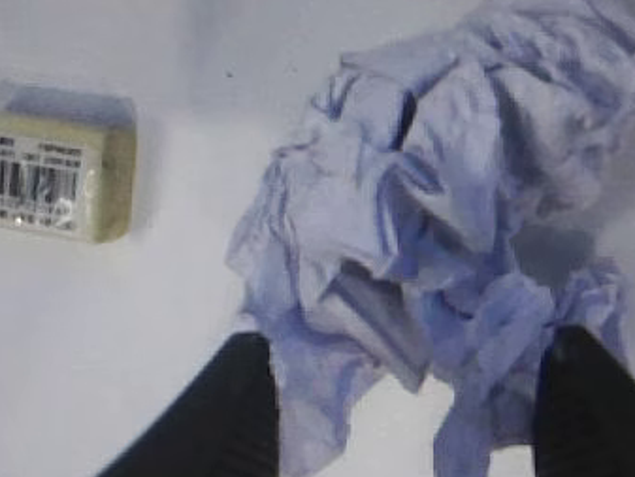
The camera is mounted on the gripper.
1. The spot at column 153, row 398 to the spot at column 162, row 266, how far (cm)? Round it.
3
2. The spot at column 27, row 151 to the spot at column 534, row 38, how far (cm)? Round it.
10
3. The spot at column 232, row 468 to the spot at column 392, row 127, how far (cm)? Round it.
5
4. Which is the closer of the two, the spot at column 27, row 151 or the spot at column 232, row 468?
spot at column 232, row 468
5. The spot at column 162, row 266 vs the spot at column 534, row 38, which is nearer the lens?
spot at column 534, row 38
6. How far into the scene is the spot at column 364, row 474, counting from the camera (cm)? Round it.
18
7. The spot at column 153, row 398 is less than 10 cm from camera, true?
no
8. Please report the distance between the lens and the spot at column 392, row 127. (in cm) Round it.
13
